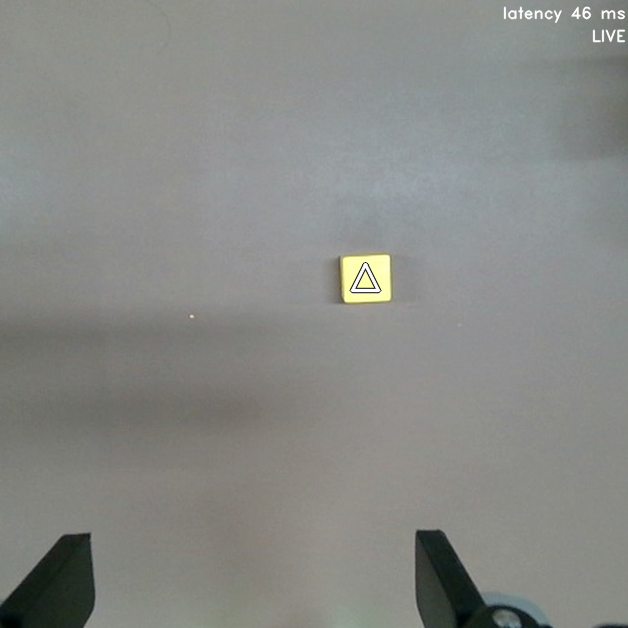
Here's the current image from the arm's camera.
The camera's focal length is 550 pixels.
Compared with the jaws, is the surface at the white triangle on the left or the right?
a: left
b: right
b
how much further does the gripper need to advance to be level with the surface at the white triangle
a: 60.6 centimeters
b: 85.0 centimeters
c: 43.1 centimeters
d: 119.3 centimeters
c
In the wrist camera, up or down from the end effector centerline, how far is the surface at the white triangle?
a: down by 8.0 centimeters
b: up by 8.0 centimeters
b
